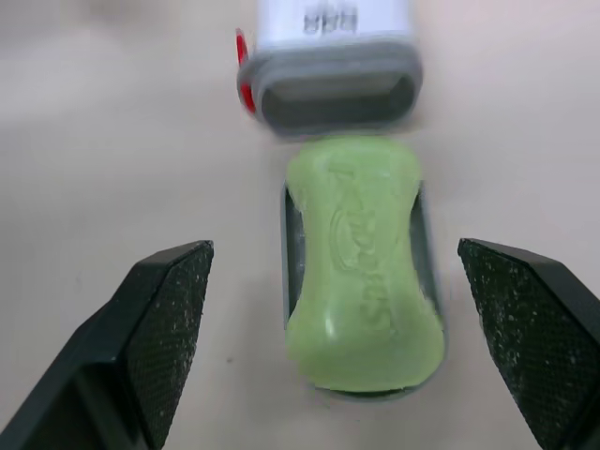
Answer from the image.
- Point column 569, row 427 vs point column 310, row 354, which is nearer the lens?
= point column 569, row 427
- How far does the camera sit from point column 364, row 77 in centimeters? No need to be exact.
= 14
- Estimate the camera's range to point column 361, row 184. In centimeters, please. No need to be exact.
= 12
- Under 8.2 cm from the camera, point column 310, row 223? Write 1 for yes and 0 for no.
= 0
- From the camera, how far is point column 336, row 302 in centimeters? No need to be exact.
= 10
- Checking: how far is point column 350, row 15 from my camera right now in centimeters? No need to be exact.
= 14
